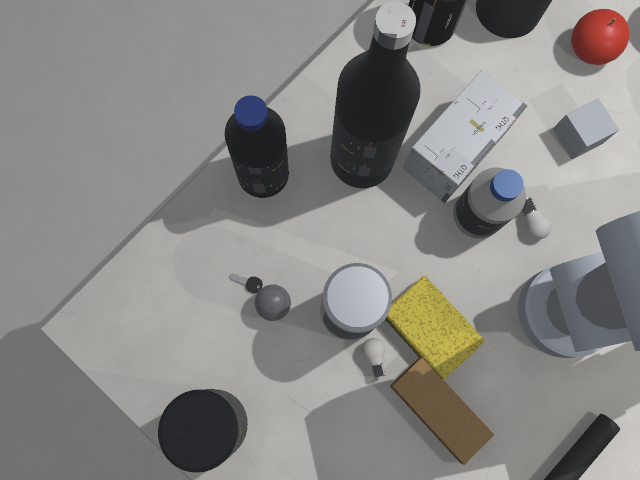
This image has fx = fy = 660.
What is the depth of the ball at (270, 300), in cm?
71.7
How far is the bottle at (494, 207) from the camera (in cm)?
68.4
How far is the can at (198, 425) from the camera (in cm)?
60.2
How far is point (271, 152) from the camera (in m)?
0.646
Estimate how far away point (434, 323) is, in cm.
71.8
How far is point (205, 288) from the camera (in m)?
0.747
